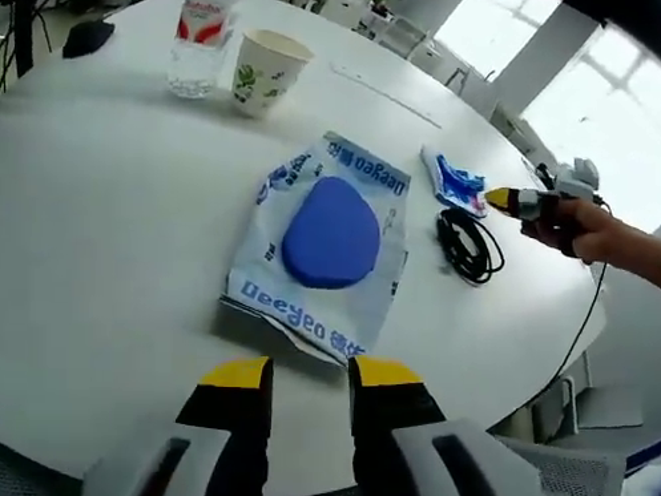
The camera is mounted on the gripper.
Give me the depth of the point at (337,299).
196 mm

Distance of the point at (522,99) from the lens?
2149 mm

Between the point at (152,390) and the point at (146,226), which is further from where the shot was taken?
The point at (146,226)

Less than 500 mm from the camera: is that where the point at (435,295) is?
Yes

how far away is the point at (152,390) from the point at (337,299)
134 mm

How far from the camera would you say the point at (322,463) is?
134 mm

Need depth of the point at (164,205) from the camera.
166 mm

